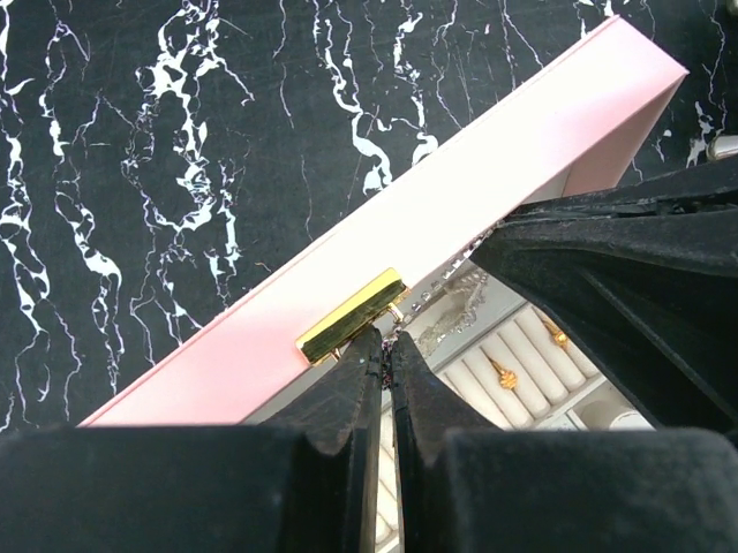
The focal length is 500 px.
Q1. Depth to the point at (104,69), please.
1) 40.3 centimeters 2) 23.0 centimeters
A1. 1)

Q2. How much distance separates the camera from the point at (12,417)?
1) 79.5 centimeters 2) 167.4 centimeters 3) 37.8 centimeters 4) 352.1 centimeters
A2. 3)

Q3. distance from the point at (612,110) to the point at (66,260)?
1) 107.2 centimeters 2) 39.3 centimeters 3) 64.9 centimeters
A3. 2)

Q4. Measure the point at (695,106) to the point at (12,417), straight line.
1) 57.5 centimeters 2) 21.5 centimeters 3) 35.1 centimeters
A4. 1)

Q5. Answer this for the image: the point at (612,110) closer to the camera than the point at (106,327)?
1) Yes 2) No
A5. 1)

